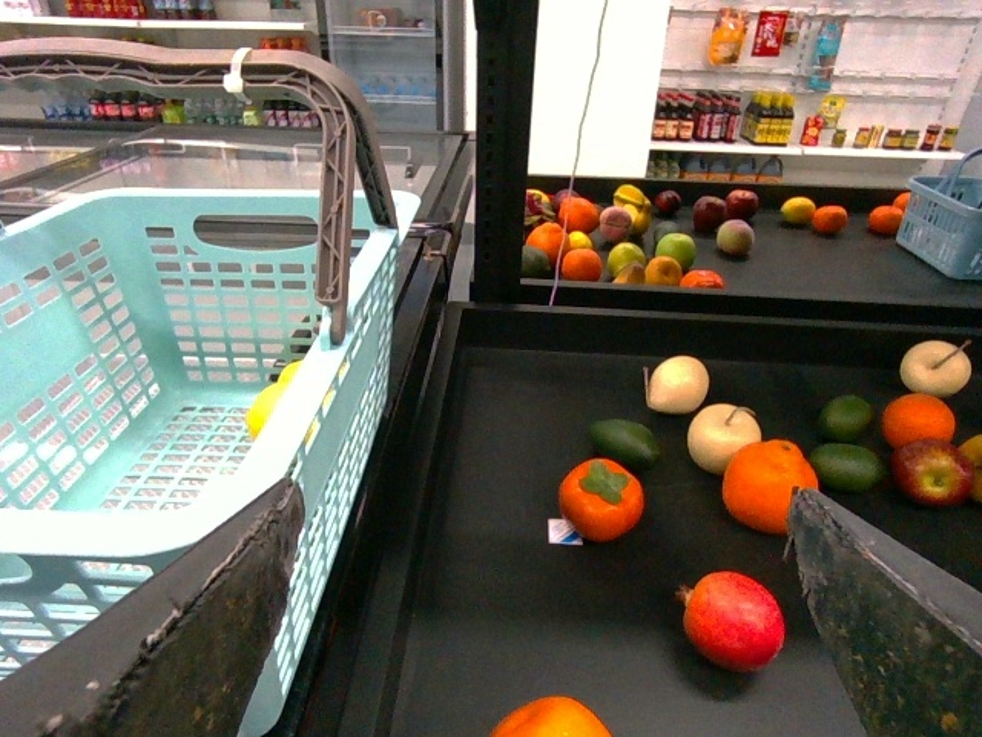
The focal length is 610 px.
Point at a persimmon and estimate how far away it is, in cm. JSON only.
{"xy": [600, 499], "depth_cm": 61.6}
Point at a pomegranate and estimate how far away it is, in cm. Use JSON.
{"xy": [731, 621], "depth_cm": 48.9}
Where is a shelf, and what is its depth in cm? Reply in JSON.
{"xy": [493, 413], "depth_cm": 83.2}
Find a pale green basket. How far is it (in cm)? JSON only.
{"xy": [155, 306], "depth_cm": 52.5}
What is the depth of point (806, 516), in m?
0.096
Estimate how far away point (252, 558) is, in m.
0.085
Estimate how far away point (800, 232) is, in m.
1.574
